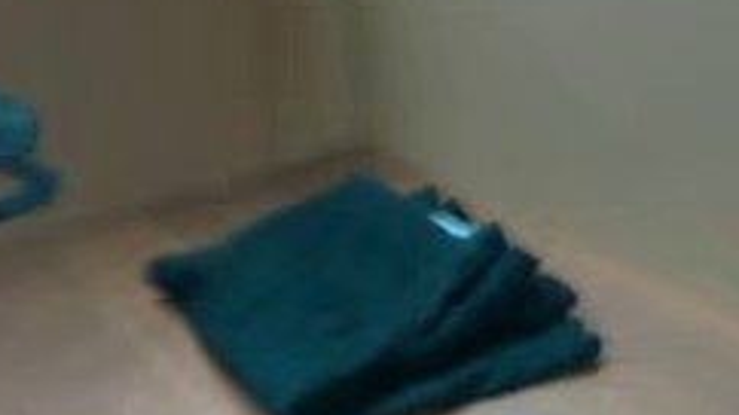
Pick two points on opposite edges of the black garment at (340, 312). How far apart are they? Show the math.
True span ≈ 24.2 cm
Endpoints: (211, 352), (530, 255)
Apparent span = sqrt((530 - 211)^2 + (352 - 255)^2) = 333 px
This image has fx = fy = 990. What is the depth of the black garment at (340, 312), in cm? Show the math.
Depth = focal length * true span / apparent span = 990 * 24.2 / 333 = 71.9 cm
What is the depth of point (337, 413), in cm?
64.8
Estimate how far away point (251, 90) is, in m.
1.07
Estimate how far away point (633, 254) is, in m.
0.85
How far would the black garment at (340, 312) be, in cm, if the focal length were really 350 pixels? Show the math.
Depth = focal length * true span / apparent span = 350 * 24.2 / 333 = 25.4 cm
